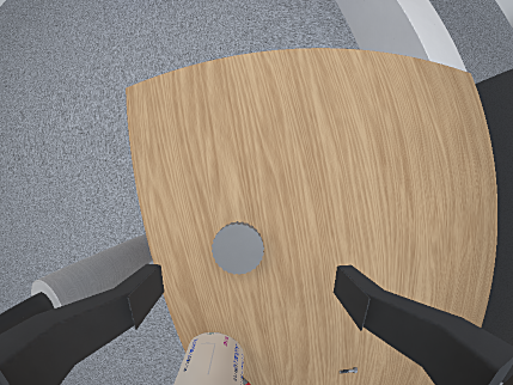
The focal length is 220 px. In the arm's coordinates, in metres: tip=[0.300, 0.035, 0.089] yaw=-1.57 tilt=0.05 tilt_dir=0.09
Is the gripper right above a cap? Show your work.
Cap: pixel (238, 248)
Where the gripper would land: (249, 236)
Offset right in the image ≈ -0.011 m
Offset up in the image ≈ -0.012 m
Image right, in the arm's axes = (cos(yaw), sin(yaw)) = (cos(-1.57), sin(-1.57)) = (0.001, -1.000)
Image up, in the arm's axes = (-sin(yaw), cos(yaw)) = (1.000, 0.001)
Move = offset right · image right + offset up · image up = -0.011 · (0.001, -1.000) + (-0.012) · (1.000, 0.001) = (-0.012, 0.011) m
New position = tip + move = (0.300, 0.035) + (-0.012, 0.011) = (0.288, 0.046) m
Distance to move = √((-0.012)² + 0.011²) = 0.016 m
Lined up (within 0.02 m)? 0.016 < 0.02, so yes
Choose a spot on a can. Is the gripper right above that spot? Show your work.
Can: pixel (209, 384)
Where the gripper would land: (249, 236)
Offset right in the image ≈ -0.035 m
Offset up in the image ≈ -0.127 m
Image right, in the arm's axes = (cos(yaw), sin(yaw)) = (cos(-1.57), sin(-1.57)) = (0.001, -1.000)
Image up, in the arm's axes = (-sin(yaw), cos(yaw)) = (1.000, 0.001)
Move = offset right · image right + offset up · image up = -0.035 · (0.001, -1.000) + (-0.127) · (1.000, 0.001) = (-0.127, 0.035) m
New position = tip + move = (0.300, 0.035) + (-0.127, 0.035) = (0.173, 0.070) m
Distance to move = √((-0.127)² + 0.035²) = 0.132 m
Lined up (within 0.02 m)? 0.132 ≥ 0.02, so no
